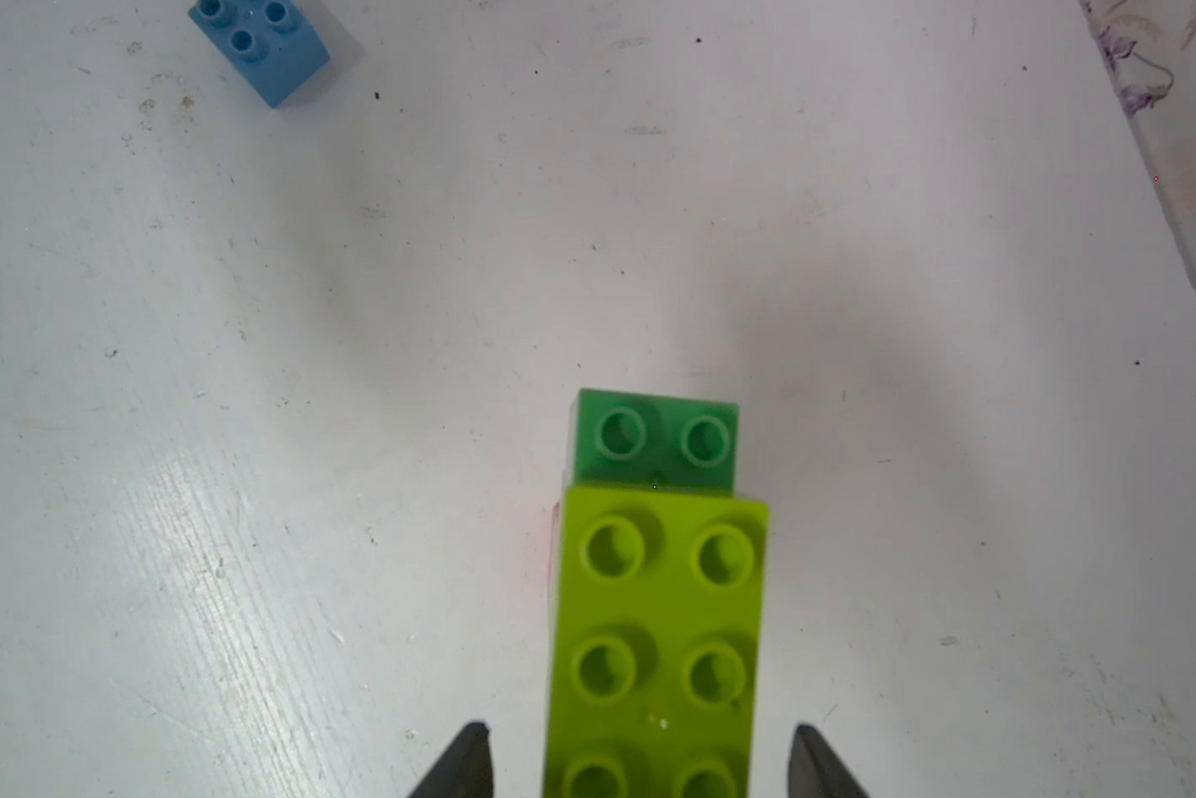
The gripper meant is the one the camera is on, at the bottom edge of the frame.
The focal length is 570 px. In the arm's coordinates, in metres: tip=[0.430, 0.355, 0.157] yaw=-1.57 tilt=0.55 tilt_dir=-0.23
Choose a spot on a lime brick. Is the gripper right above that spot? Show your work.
Lime brick: at (654, 686)
Spot straight below the gripper: (632, 760)
Gap right in the picture ≈ 0.002 m
Gap up in the picture ≈ 0.014 m
Picture right, in the arm's axes = (cos(yaw), sin(yaw)) = (cos(-1.57), sin(-1.57)) = (0.001, -1.000)
Picture up, in the arm's axes = (-sin(yaw), cos(yaw)) = (1.000, 0.001)
Move = gap right × picture right + gap up × picture up = 0.002 × (0.001, -1.000) + 0.014 × (1.000, 0.001) = (0.014, -0.002) m
Target = tip + move = (0.430, 0.355) + (0.014, -0.002) = (0.444, 0.353) m
Length of the move = √(0.014² + (-0.002)²) = 0.014 m
Lined up (within 0.02 m)? 0.014 < 0.02, so yes
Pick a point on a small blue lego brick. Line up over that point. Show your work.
Small blue lego brick: at (259, 33)
Spot straight below the gripper: (632, 760)
Gap right in the picture ≈ -0.127 m
Gap up in the picture ≈ 0.200 m
Picture right, in the arm's axes = (cos(yaw), sin(yaw)) = (cos(-1.57), sin(-1.57)) = (0.001, -1.000)
Picture up, in the arm's axes = (-sin(yaw), cos(yaw)) = (1.000, 0.001)
Move = gap right × picture right + gap up × picture up = -0.127 × (0.001, -1.000) + 0.200 × (1.000, 0.001) = (0.200, 0.127) m
Target = tip + move = (0.430, 0.355) + (0.200, 0.127) = (0.630, 0.482) m
Length of the move = √(0.200² + 0.127²) = 0.237 m
Lined up before the move (within 0.02 m)? 0.237 ≥ 0.02, so no
